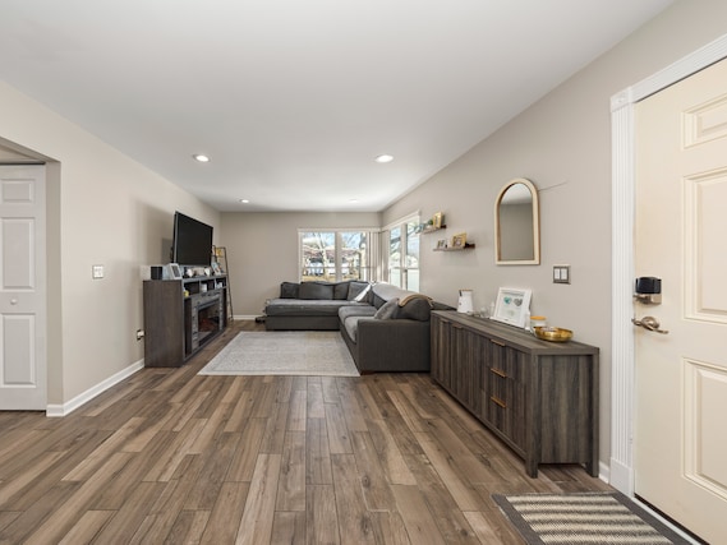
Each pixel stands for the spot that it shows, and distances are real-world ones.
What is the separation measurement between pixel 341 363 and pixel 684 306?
123 inches

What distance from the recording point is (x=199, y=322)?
4804 millimetres

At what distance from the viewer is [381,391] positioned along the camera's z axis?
3.12m

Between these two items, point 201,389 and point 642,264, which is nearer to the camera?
point 642,264

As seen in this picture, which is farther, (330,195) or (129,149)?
(330,195)

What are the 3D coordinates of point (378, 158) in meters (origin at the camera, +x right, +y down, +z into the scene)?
(0.16, -1.29, 3.62)

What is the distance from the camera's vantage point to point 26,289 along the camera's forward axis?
2.49 m

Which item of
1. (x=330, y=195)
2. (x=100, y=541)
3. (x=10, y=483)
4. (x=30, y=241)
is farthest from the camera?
(x=330, y=195)

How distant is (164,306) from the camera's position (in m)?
3.78

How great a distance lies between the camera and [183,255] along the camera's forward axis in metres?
4.30

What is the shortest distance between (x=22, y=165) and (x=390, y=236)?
5385 millimetres

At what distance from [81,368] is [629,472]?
4017 millimetres

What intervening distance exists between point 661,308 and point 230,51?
2.58 m

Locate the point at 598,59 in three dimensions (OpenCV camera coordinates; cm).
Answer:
(135, -124, 193)

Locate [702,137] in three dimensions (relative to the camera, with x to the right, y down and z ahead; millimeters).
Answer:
(1449, -584, 1464)

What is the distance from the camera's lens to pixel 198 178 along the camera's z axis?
4.23 metres

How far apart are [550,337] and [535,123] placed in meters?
1.57

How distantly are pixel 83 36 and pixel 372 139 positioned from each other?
212cm

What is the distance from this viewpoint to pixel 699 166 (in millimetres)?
1476

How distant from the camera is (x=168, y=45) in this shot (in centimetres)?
166

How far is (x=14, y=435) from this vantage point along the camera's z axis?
7.05 ft

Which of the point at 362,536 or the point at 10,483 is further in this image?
the point at 10,483

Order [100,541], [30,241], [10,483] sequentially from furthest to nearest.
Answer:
[30,241], [10,483], [100,541]
